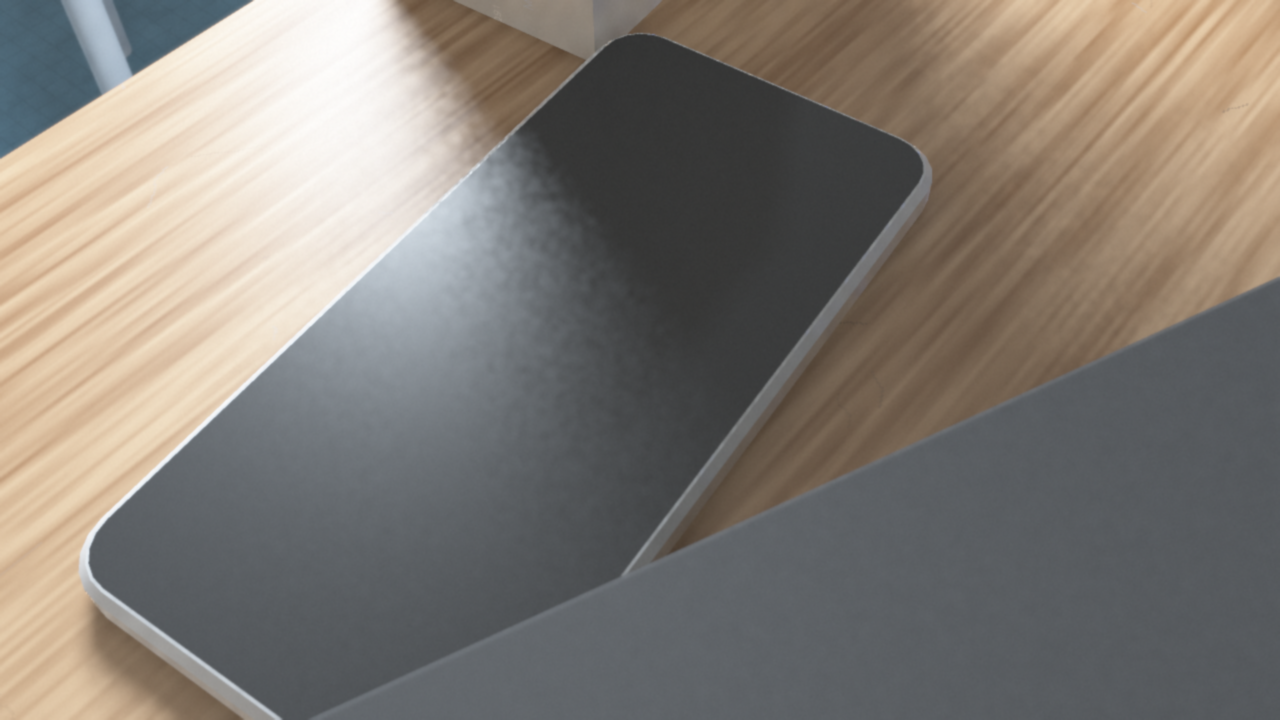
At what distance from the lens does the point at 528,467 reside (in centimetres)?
20.9

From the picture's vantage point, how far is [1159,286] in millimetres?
242

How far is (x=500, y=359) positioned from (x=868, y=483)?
0.104 m

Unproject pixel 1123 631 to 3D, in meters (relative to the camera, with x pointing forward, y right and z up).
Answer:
(0.121, 0.045, -0.025)

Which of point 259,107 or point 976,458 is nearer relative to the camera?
point 976,458

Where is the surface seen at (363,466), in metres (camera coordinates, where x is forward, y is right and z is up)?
(0.209, -0.045, -0.017)

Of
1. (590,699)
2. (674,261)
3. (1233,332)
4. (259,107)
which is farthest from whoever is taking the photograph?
(259,107)

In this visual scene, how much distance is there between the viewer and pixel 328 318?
22.8 cm

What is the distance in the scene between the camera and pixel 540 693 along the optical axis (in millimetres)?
118

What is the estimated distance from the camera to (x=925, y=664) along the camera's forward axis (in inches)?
4.69

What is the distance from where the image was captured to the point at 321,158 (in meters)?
0.264

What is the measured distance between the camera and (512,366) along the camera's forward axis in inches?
8.72

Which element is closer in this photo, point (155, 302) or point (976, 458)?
point (976, 458)

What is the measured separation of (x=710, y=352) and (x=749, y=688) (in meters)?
0.110

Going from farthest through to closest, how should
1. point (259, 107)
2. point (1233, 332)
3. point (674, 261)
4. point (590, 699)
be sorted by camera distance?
point (259, 107)
point (674, 261)
point (1233, 332)
point (590, 699)

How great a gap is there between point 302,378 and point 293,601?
0.138 ft

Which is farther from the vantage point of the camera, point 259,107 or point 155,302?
point 259,107

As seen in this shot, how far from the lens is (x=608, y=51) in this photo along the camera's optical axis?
271 mm

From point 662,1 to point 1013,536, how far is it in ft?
0.645

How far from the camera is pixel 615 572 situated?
19.8 centimetres

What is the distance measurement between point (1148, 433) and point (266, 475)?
0.444ft

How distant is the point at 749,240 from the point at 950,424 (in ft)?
0.162

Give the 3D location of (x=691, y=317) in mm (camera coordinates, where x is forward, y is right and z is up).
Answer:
(228, 9, 7)
